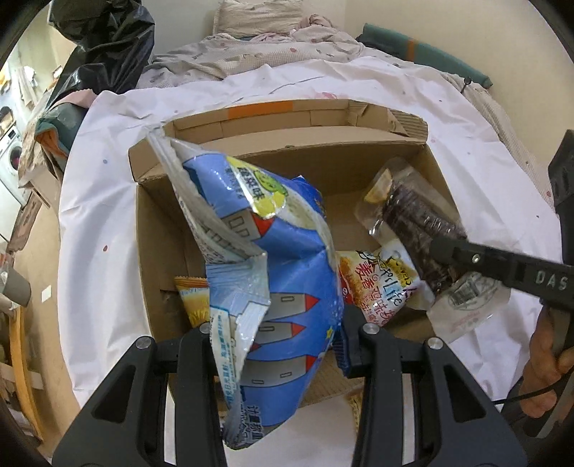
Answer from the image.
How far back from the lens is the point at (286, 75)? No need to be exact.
58 centimetres, roughly.
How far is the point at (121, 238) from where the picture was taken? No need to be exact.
25 centimetres or so.
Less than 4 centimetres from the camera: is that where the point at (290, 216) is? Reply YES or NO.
NO.
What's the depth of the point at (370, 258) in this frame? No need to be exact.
Approximately 21 centimetres.
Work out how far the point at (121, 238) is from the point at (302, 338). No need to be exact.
The distance is about 31 centimetres.
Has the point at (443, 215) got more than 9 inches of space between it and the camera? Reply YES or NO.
NO.
